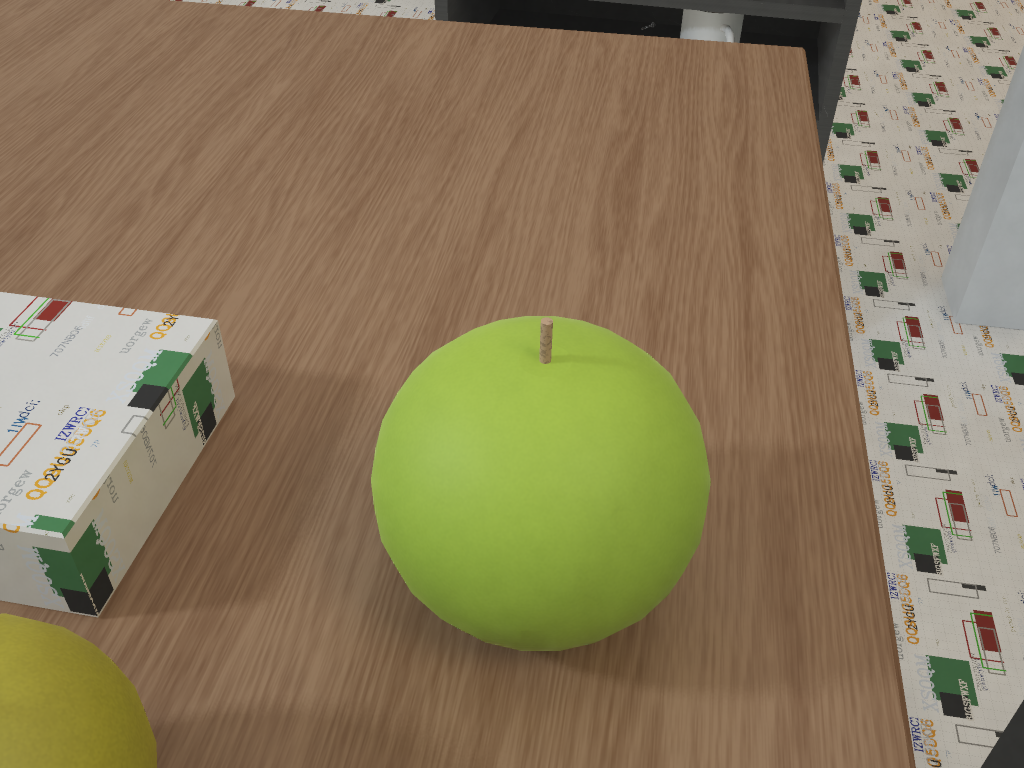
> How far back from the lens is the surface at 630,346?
21.9 centimetres
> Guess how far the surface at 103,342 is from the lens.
27.4 centimetres
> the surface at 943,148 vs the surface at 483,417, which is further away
The surface at 943,148
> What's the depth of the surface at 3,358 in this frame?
26.8 centimetres
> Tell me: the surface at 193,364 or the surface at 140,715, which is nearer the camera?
The surface at 140,715
